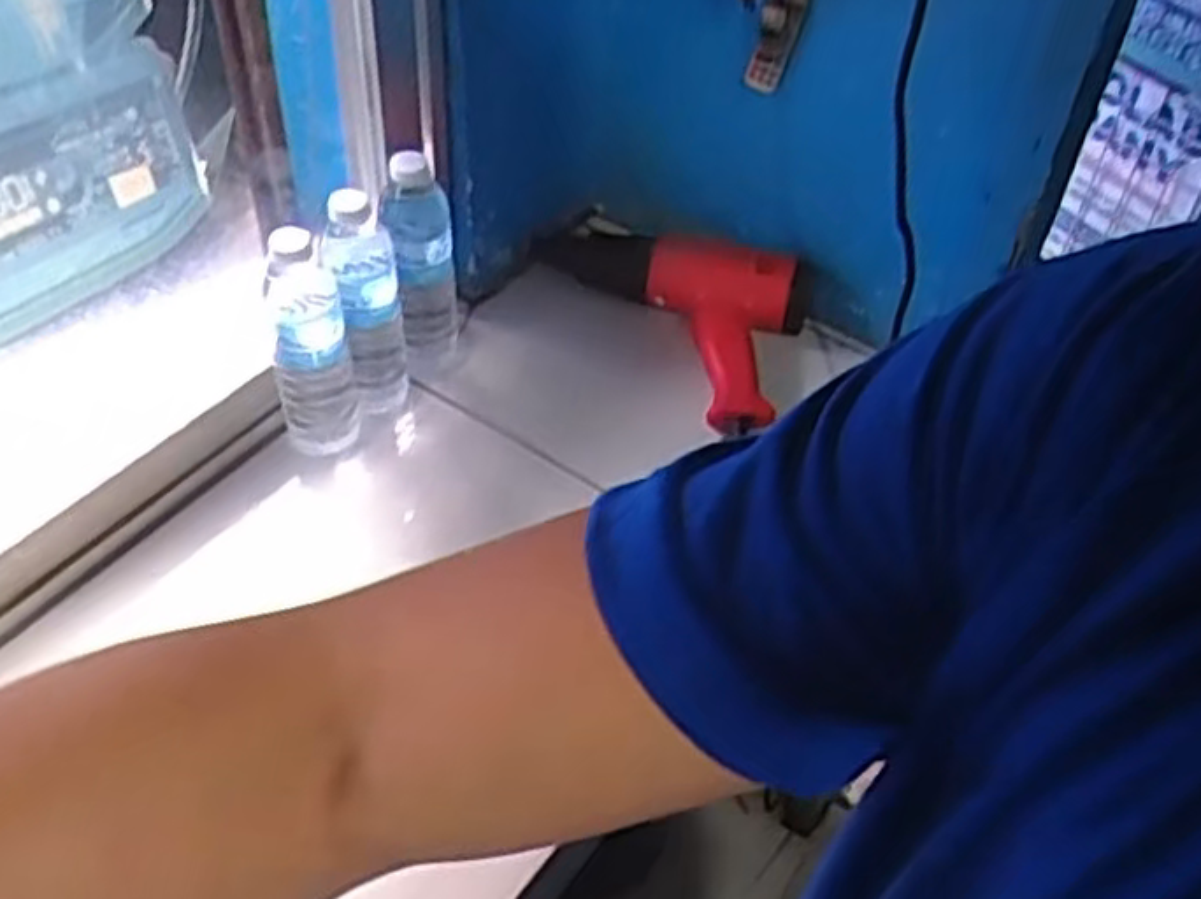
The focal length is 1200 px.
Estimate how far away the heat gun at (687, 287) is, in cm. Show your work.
Endpoints: (572, 229), (773, 421)
Actual size ≈ 26.6 cm
Apparent size = √((773 - 572)² + (421 - 229)²) = 278 px
Depth = focal length × actual size / apparent size = 1200 × 26.6 / 278 = 114.8 cm
